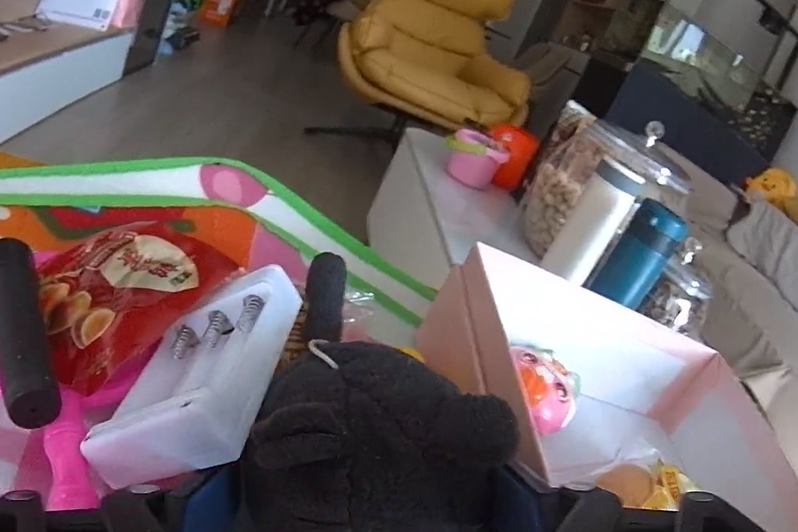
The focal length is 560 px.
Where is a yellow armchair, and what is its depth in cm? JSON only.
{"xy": [420, 48], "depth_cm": 213.7}
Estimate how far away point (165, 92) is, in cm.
207.6
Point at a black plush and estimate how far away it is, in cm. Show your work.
Location: (370, 461)
Opposite edges: (243, 464), (492, 496)
Span in the image = sqrt((492 - 243)^2 + (496 - 464)^2) = 251 px
True span ≈ 5.6 cm
Distance from the camera = focal length * true span / span in the image = 560 * 5.6 / 251 = 12.5 cm
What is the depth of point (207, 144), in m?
1.802
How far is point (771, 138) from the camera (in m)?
2.072
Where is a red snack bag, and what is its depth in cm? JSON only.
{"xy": [109, 296], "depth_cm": 18.0}
